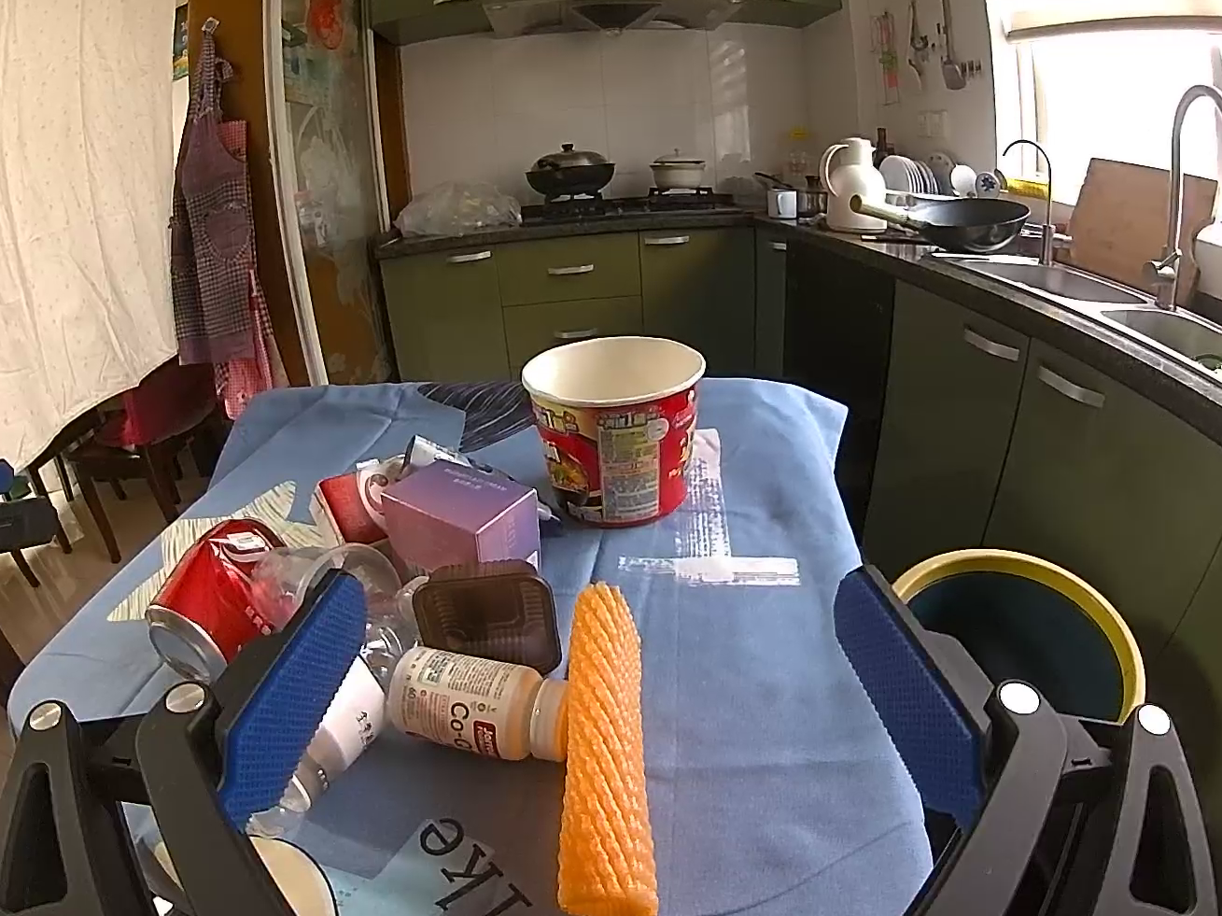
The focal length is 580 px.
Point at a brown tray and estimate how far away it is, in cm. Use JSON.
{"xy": [491, 616], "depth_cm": 27.0}
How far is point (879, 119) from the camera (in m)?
1.681
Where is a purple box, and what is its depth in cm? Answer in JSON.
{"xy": [463, 518], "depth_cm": 29.4}
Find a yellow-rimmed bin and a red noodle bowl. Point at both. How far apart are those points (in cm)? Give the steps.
Yellow-rimmed bin: pixel (1023, 630), depth ≈ 36.7 cm
Red noodle bowl: pixel (617, 429), depth ≈ 36.7 cm
Difference across the image ≈ 39.5 cm
Depth difference = 36.7 − 36.7 = 0.0 cm
Straight-line distance = √(difference across the image² + depth difference²) = √(39.5² + 0.0²) = 39.5 cm
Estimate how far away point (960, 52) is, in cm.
117.3
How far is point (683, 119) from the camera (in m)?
2.094
